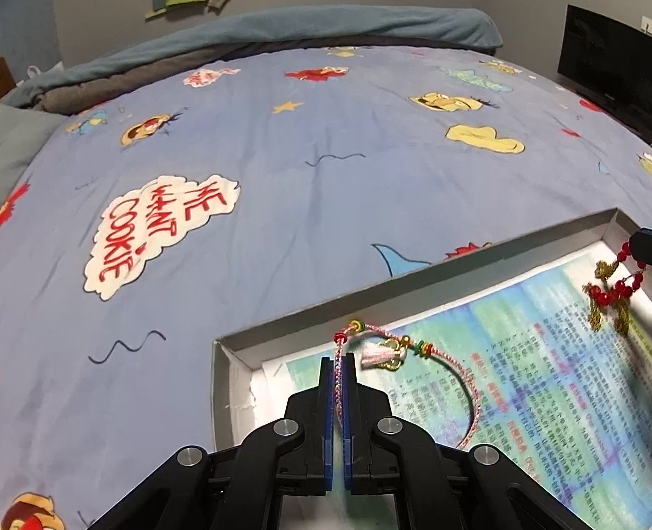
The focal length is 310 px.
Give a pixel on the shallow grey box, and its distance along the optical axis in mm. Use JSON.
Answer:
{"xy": [289, 327], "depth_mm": 138}

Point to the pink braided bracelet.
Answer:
(393, 360)

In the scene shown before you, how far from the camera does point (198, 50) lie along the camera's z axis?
28.11 inches

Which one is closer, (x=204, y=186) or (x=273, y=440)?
(x=273, y=440)

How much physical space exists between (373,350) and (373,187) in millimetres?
145

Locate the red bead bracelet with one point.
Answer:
(610, 295)

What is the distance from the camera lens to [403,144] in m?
0.300

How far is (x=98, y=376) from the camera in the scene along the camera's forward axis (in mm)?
145

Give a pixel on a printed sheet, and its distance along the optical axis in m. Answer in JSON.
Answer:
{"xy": [539, 386], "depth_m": 0.123}

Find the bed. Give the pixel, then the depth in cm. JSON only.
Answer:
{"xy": [289, 183], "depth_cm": 26.0}

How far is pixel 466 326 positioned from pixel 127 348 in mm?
201

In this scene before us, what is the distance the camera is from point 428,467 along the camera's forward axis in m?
0.058

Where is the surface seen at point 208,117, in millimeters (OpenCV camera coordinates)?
(-180, -228, 411)

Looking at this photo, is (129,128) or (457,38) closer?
(129,128)

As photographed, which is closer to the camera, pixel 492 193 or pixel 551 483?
pixel 551 483

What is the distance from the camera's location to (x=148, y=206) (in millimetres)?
257

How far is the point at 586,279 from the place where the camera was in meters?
0.162

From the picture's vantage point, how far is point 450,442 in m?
0.114

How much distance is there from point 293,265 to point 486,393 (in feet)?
0.443

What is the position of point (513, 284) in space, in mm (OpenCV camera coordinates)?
(116, 10, 167)

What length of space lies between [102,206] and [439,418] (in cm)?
35.8

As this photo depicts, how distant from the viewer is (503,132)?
1.081 ft
